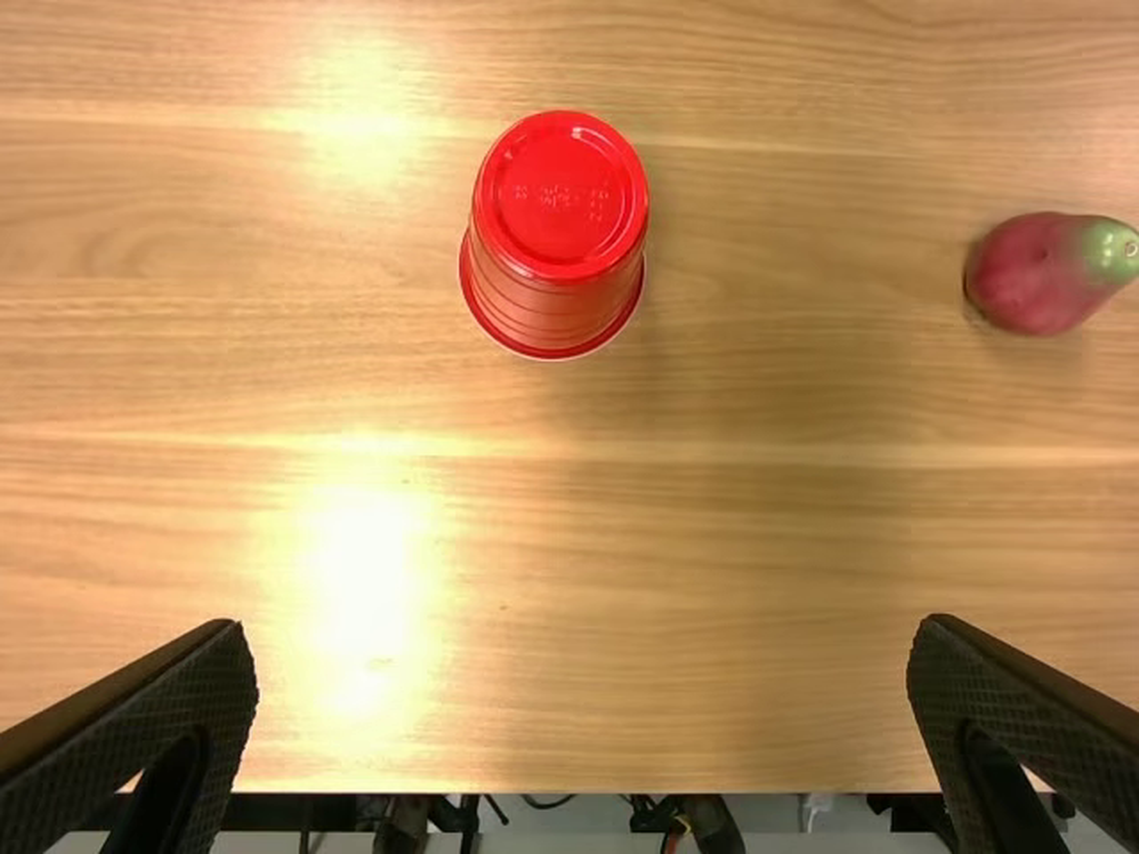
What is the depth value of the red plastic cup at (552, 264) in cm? 24.8 cm
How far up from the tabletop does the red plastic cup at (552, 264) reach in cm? 11.2 cm
